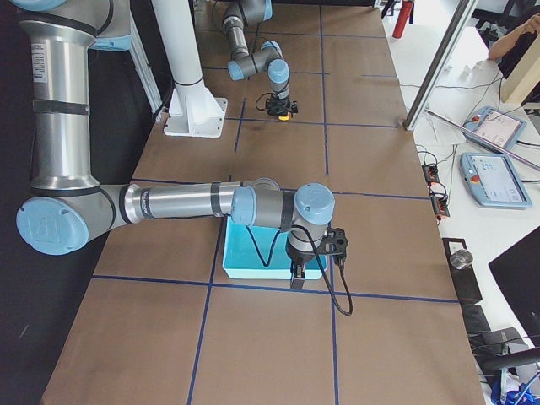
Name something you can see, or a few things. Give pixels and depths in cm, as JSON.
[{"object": "aluminium frame post", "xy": [463, 13], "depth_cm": 101.9}, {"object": "red cylinder bottle", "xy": [402, 20], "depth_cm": 203.0}, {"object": "small metal cup", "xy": [461, 258], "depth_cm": 108.6}]
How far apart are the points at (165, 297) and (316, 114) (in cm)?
104.5
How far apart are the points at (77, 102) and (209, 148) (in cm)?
81.2
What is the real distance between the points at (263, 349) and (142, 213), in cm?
53.0
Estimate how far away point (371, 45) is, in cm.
186.2
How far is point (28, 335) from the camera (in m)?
0.902
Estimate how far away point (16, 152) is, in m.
0.781
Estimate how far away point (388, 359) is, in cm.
89.7
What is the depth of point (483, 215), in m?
1.300
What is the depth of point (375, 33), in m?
1.946
